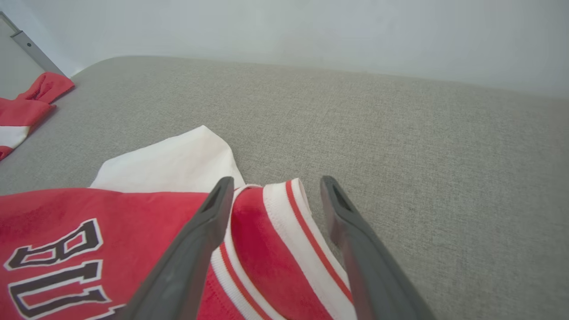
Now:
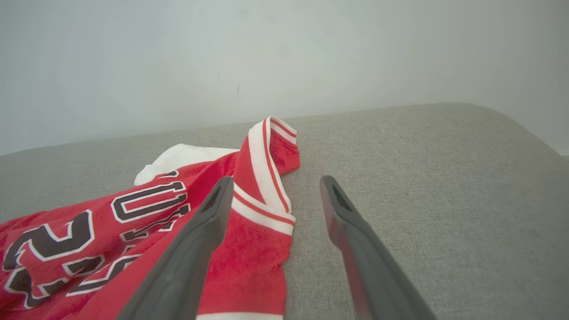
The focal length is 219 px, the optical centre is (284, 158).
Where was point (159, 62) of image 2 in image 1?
out of view
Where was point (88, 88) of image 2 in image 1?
out of view
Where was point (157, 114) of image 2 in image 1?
[276, 48]
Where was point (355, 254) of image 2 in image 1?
on the gripper
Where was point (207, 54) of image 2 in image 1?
out of view
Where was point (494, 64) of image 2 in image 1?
out of view
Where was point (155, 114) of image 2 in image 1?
[274, 47]
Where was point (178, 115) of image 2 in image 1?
[299, 55]
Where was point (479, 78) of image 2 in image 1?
out of view
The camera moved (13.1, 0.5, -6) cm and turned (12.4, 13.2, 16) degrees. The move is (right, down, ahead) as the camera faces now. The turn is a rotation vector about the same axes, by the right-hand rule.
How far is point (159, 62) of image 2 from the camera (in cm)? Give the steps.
Match in image 1: out of view, so can't triangulate
Depth by eye ≈ 41.7 cm
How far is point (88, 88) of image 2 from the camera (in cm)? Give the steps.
Match in image 1: out of view, so can't triangulate
Depth by eye ≈ 45.3 cm
